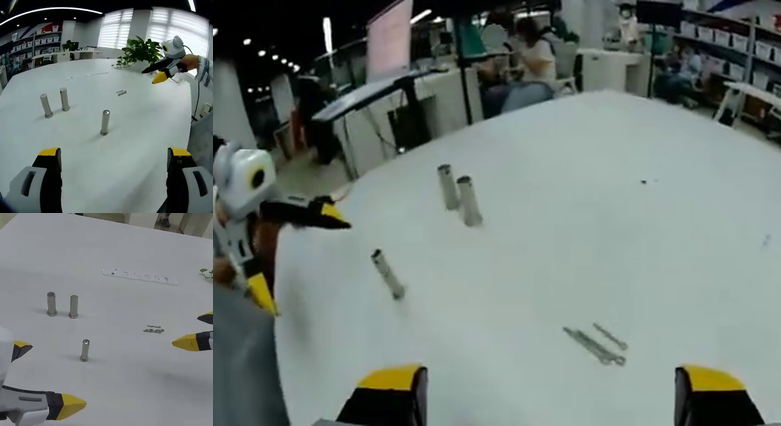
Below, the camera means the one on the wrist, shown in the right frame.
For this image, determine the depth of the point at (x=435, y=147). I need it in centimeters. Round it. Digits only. 63
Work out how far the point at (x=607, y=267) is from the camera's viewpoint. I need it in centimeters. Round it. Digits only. 27
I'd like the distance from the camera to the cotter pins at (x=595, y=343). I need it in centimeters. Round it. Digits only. 20
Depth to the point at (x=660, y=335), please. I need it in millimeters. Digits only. 194
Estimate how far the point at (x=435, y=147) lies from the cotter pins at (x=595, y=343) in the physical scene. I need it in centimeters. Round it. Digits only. 55
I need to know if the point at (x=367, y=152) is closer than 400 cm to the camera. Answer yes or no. Yes.
